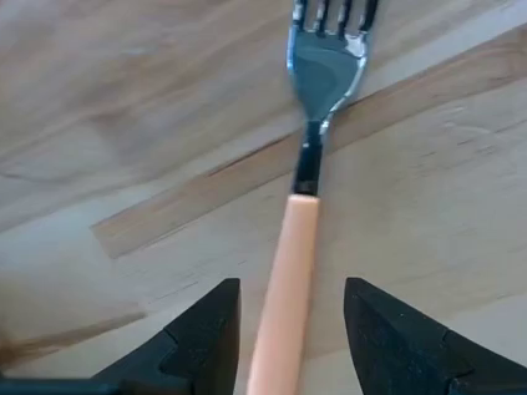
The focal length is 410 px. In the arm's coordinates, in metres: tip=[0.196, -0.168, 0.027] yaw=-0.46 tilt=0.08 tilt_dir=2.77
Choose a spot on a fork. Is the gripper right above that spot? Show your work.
Fork: pixel (298, 212)
Where the gripper would land: (298, 249)
Error right in the image ≈ 0.000 m
Error up in the image ≈ 0.013 m
Image right, in the arm's axes = (cos(yaw), sin(yaw)) = (cos(-0.46), sin(-0.46)) = (0.896, -0.444)
Image up, in the arm's axes = (-sin(yaw), cos(yaw)) = (0.444, 0.896)
Move = error right × image right + error up × image up = 0.000 × (0.896, -0.444) + 0.013 × (0.444, 0.896) = (0.006, 0.012) m
Goal = tip + move = (0.196, -0.168) + (0.006, 0.012) = (0.202, -0.156) m
Distance to move = √(0.006² + 0.012²) = 0.013 m
Lined up (within 0.02 m)? 0.013 < 0.02, so yes
